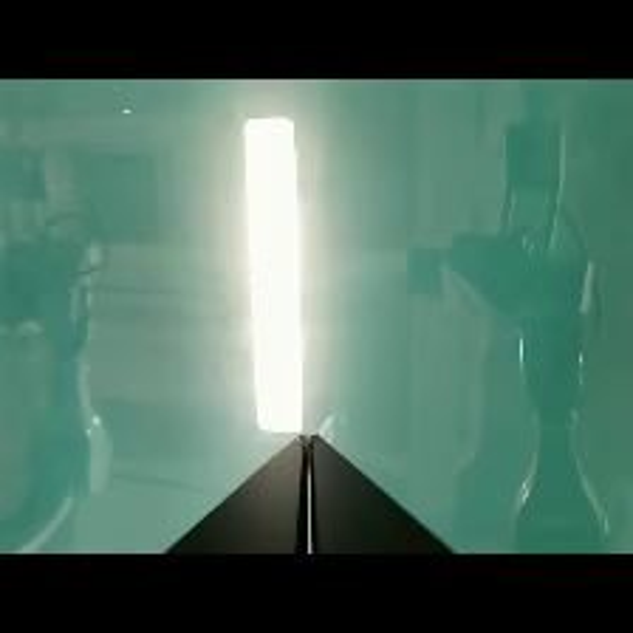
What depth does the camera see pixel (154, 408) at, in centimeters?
Approximately 36.4 cm
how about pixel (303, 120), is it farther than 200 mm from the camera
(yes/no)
Yes
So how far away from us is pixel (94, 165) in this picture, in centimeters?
Approximately 33.3 cm
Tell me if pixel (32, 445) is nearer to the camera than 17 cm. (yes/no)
No
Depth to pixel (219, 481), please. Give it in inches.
Approximately 14.3 in
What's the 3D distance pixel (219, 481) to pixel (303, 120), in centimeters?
Approximately 19.7 cm
